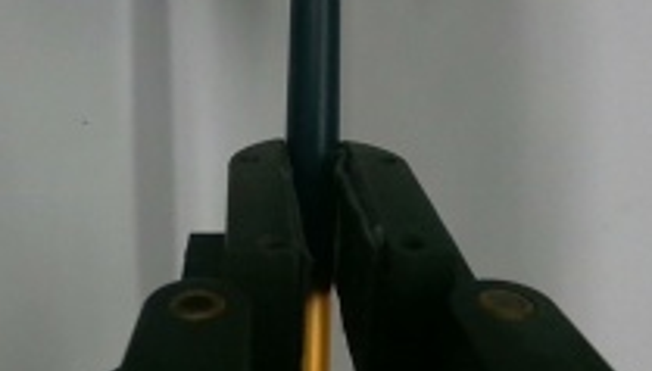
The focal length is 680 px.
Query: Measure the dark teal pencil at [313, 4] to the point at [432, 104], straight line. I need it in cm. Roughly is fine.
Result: Just about 8 cm.
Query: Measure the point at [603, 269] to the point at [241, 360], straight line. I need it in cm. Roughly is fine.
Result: Just about 14 cm.
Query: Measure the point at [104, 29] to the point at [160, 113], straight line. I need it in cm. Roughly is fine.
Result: Just about 2 cm.
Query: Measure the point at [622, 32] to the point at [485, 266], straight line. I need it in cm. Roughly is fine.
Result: Just about 7 cm.
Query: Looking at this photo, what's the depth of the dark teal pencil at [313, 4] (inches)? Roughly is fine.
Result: 3 in or so.
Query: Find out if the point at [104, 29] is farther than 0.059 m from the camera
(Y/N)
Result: Y
